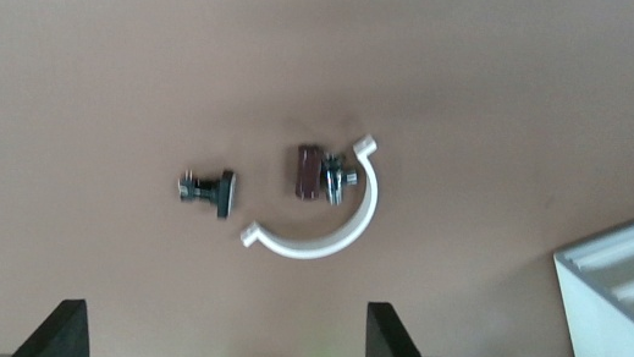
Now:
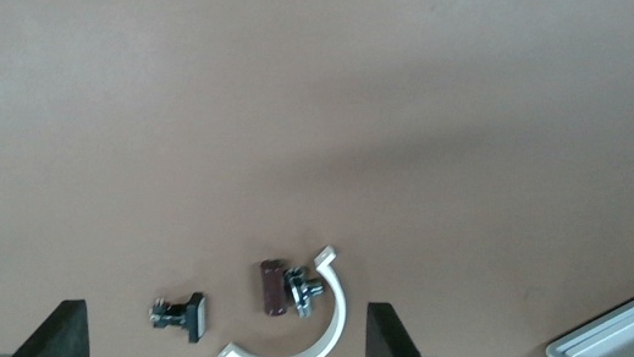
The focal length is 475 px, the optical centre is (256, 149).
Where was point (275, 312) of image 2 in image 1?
[307, 196]
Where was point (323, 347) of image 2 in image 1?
[347, 234]
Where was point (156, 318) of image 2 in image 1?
[185, 191]
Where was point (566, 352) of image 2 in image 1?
[573, 260]
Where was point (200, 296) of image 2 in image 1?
[231, 174]
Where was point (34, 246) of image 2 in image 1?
[60, 104]
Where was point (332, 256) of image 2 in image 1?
[373, 146]
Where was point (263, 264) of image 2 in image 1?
[300, 147]
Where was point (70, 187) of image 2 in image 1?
[103, 43]
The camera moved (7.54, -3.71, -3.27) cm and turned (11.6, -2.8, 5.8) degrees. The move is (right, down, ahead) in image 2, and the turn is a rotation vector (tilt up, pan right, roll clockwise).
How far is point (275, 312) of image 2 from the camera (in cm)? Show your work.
Match in image 1: (307, 196)
Lens distortion: small
With the camera's turn undone = (307, 196) rotated by (-11.6, 2.8, -5.8) degrees = (343, 290)
Disparity in x = 343 - 275 = 68 px
Pixels from centre = 343 - 256 = 87 px
Depth = (focal length * move right - pixels from centre * move ahead) / disparity = (475 * 7.54 - 87 * (-3.27)) / 68 = (3581.5 - (-284.49)) / 68 = 3865.99 / 68 = 56.9 cm
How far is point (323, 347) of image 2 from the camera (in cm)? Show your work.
Match in image 1: (347, 234)
Lens distortion: small
With the camera's turn undone = (347, 234) rotated by (-11.6, 2.8, -5.8) degrees = (391, 328)
Disparity in x = 391 - 323 = 68 px
Pixels from centre = 391 - 256 = 135 px
Depth = (focal length * move right - pixels from centre * move ahead) / disparity = (475 * 7.54 - 135 * (-3.27)) / 68 = (3581.5 - (-441.45)) / 68 = 4022.95 / 68 = 59.2 cm
